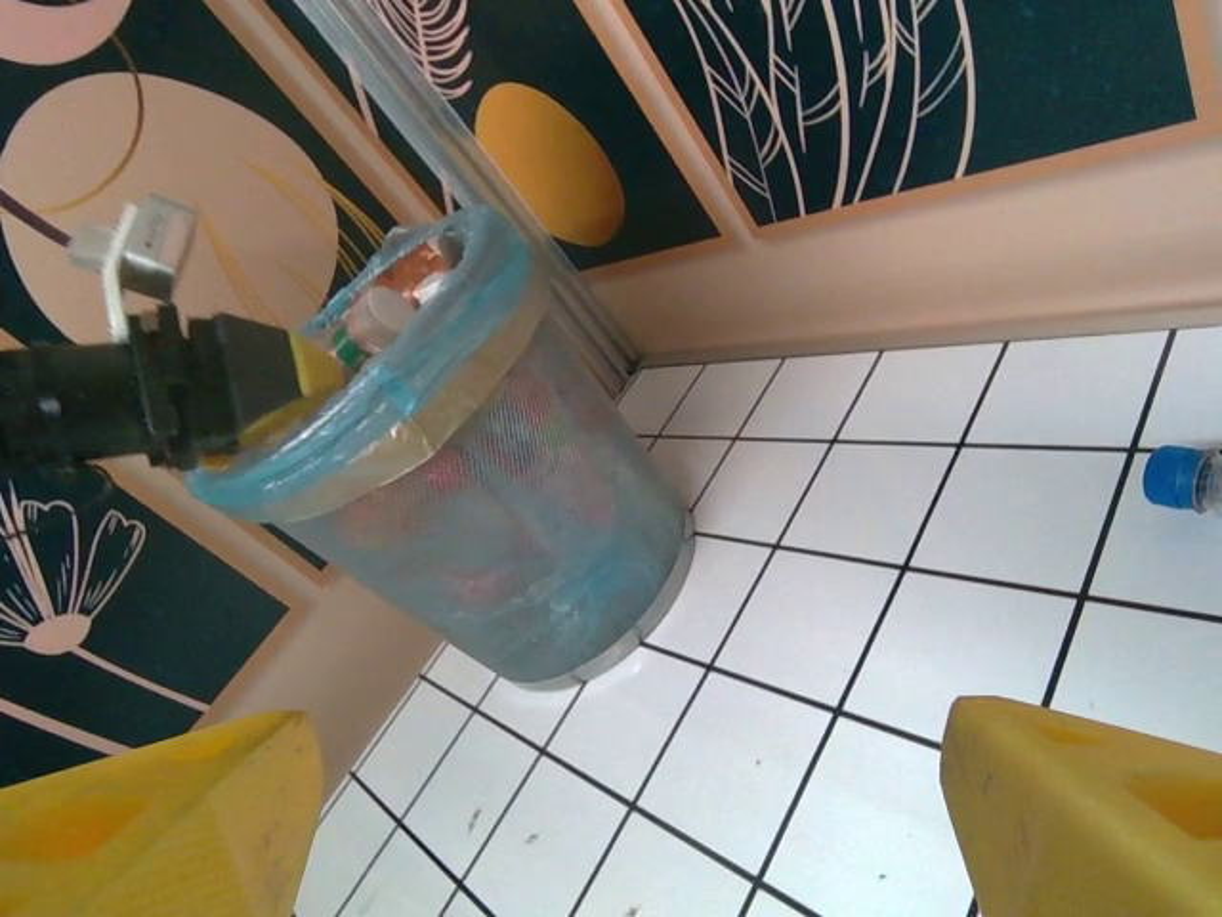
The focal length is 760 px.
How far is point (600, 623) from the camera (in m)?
0.534
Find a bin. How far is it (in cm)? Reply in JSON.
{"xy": [489, 507], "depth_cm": 45.7}
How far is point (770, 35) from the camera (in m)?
0.501
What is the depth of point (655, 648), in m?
0.546
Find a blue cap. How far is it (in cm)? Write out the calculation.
Position in the image: (1180, 474)
Opposite edges: (1167, 504), (1178, 448)
Apparent size = √((1178 − 1167)² + (504 − 448)²) = 57 px
Actual size ≈ 2.8 cm
Distance from the camera = focal length × actual size / apparent size = 760 × 2.8 / 57 = 37.3 cm
